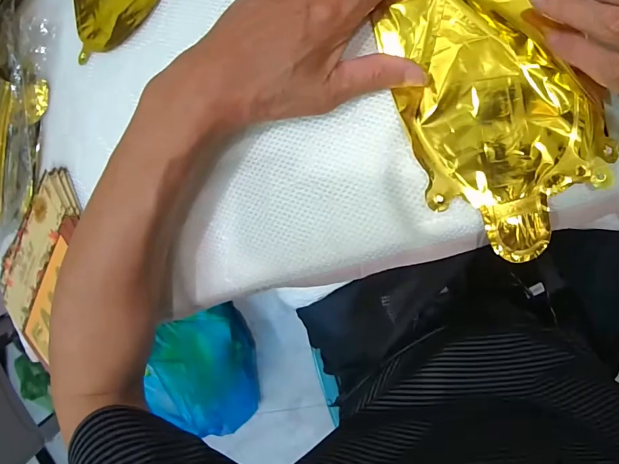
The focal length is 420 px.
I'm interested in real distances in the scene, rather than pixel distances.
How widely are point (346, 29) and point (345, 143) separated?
0.242 feet

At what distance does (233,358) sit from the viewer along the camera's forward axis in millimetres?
969

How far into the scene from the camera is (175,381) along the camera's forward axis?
811 mm

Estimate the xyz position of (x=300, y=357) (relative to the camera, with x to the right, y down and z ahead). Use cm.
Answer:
(-3.4, 32.7, 108.0)

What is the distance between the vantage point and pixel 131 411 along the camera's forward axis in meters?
0.27

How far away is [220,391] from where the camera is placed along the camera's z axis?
34.72 inches

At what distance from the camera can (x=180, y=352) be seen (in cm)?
85.3

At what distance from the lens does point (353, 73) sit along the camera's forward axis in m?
0.23

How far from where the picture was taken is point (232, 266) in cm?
30.7

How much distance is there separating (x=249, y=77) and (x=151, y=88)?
63 mm

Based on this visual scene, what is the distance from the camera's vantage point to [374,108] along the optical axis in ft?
0.83

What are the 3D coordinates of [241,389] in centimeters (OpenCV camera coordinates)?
(-18.7, 38.2, 99.1)

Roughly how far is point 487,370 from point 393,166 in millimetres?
195

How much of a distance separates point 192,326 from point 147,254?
70.5cm

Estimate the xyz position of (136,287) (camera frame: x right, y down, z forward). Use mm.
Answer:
(-111, 33, 245)

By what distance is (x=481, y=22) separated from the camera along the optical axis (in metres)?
0.22
